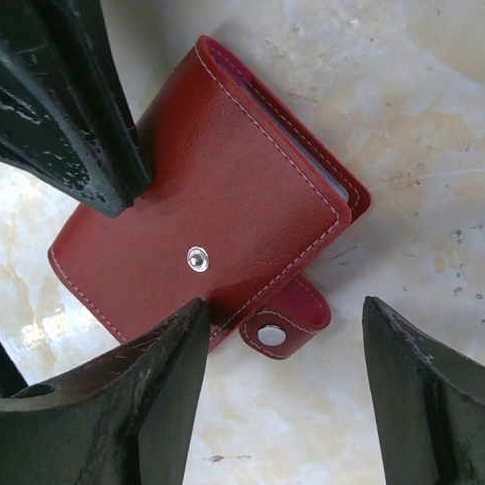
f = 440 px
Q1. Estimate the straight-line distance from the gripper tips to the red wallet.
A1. roughly 40mm

